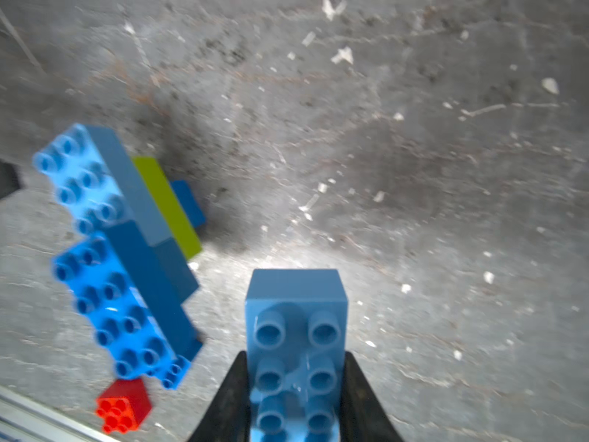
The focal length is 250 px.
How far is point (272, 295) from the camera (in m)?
0.079
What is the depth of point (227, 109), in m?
0.162
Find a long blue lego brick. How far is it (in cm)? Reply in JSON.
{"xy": [112, 270], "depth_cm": 10.9}
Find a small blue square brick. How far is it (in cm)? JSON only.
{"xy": [296, 301], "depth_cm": 7.7}
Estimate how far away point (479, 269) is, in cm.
16.1
